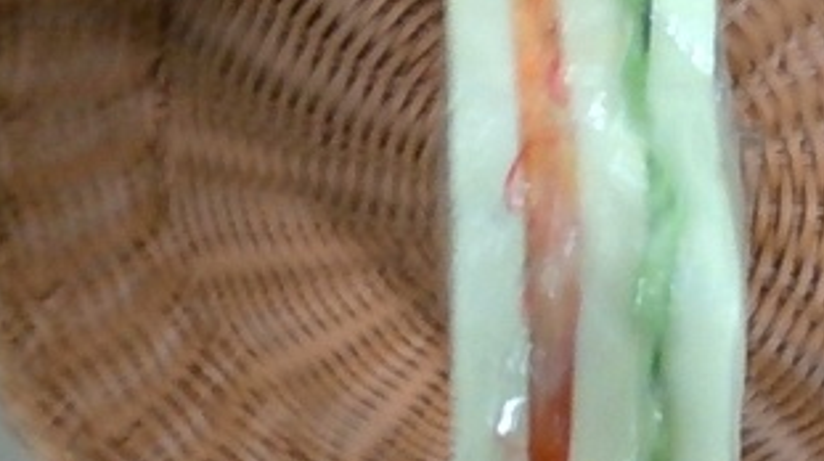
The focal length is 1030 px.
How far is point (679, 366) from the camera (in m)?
0.165
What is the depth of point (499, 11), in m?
0.197
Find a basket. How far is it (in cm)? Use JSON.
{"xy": [117, 221], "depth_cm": 27.1}
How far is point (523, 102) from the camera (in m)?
0.188
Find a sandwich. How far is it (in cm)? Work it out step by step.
Pixel: (592, 221)
Edges: (449, 219), (740, 217)
Span in pixels = sqrt((740 - 449)^2 + (219 - 217)^2) = 291 px
Actual span: about 5.1 cm
Depth = focal length * actual span / span in pixels = 1030 * 5.1 / 291 = 18.1 cm
